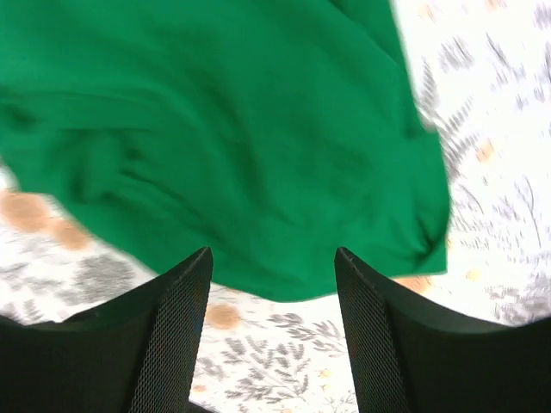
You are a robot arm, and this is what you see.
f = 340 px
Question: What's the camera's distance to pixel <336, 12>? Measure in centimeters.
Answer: 18.8 centimeters

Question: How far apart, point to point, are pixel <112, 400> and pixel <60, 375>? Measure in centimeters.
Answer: 1.8 centimeters

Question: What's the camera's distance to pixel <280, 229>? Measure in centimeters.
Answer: 24.9 centimeters

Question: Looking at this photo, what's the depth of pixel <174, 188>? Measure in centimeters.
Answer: 24.3 centimeters

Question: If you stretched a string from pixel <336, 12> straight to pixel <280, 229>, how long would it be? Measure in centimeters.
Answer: 14.2 centimeters

